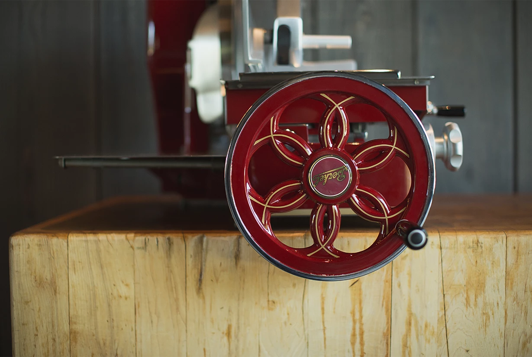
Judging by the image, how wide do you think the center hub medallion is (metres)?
About 0.076 m.

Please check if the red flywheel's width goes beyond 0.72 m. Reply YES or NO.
NO.

